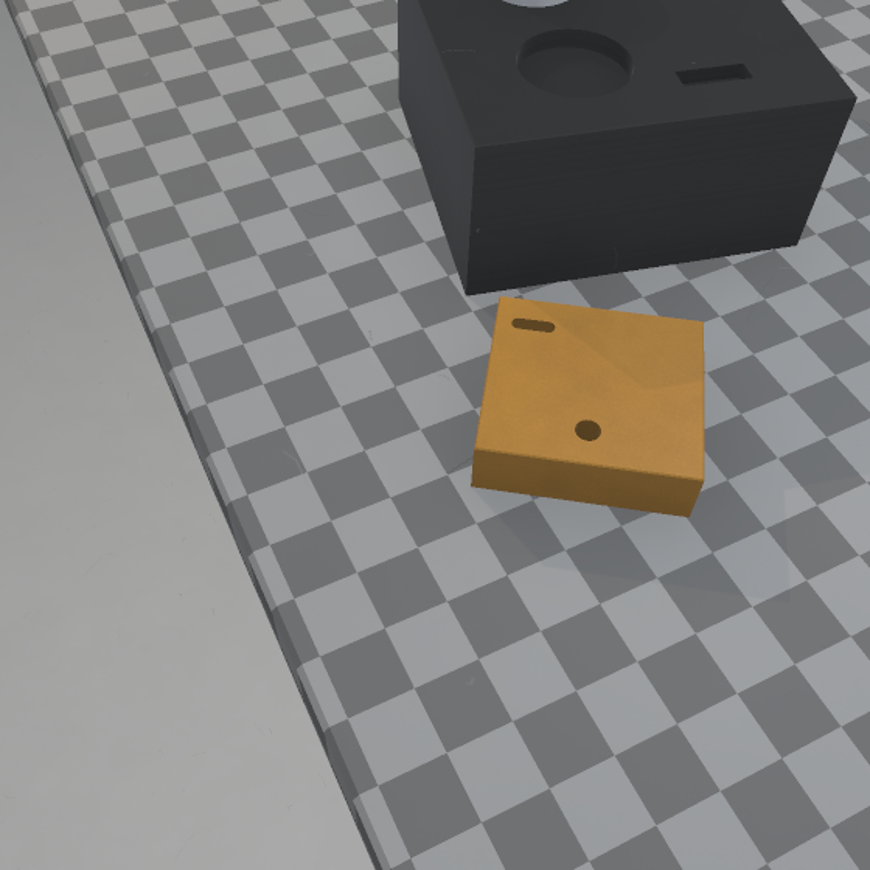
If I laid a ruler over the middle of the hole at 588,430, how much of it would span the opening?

Roughly 0.9 cm

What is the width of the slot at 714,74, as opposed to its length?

Roughly 0.9 cm

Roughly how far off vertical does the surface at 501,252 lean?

Roughly 0 degrees

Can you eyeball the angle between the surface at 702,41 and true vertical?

Roughly 90 degrees

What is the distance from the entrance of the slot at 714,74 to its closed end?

Roughly 0.6 cm

